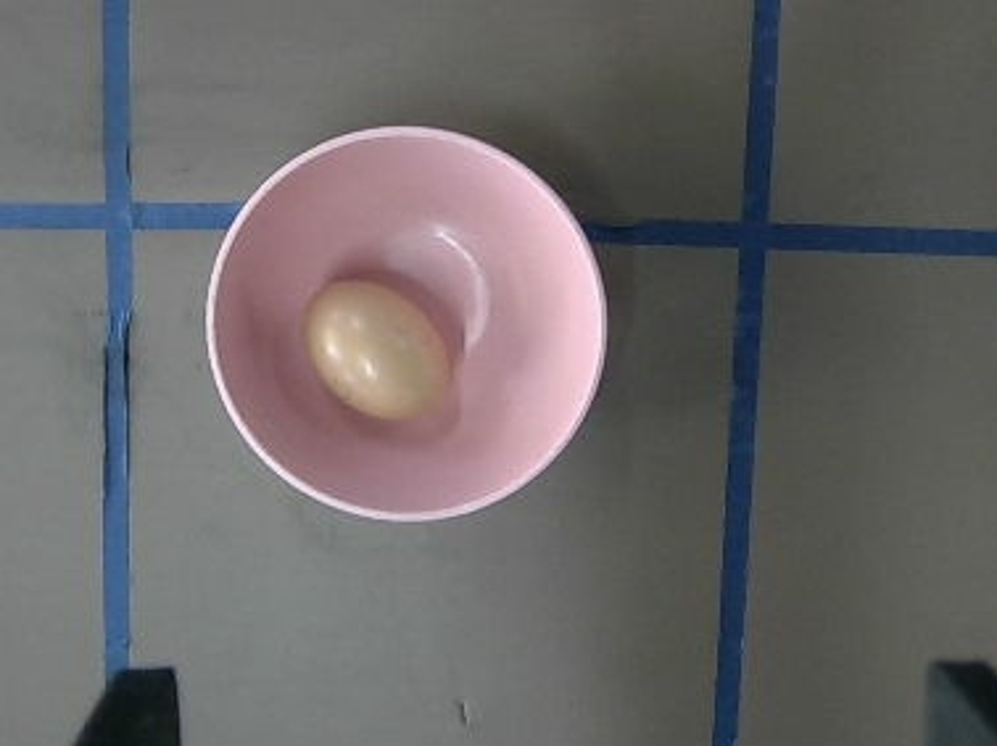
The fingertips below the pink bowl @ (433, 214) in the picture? Yes
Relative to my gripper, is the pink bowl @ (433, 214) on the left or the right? Left
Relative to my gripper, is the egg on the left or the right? Left
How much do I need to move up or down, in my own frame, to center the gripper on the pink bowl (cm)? 4.2 cm up
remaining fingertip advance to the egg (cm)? About 27.2 cm
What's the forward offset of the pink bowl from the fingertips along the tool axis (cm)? About 29.6 cm
